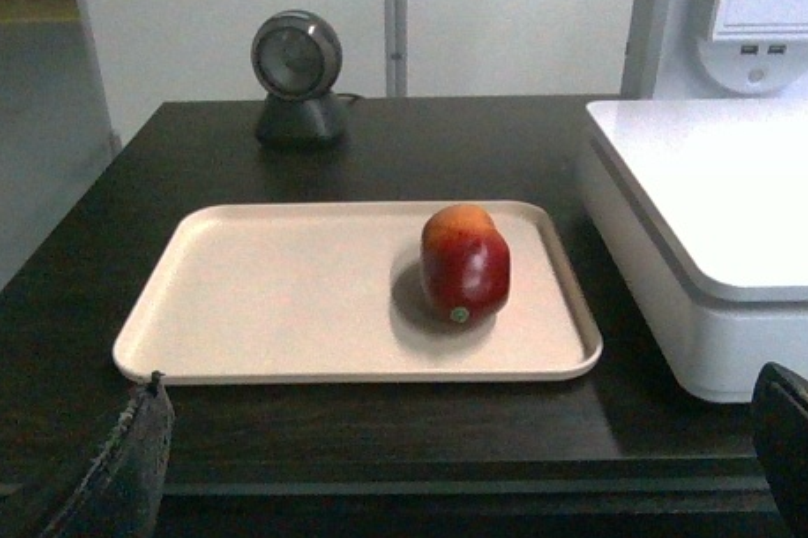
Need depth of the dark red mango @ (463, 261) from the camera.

44.1 cm.

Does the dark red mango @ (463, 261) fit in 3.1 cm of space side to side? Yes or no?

No.

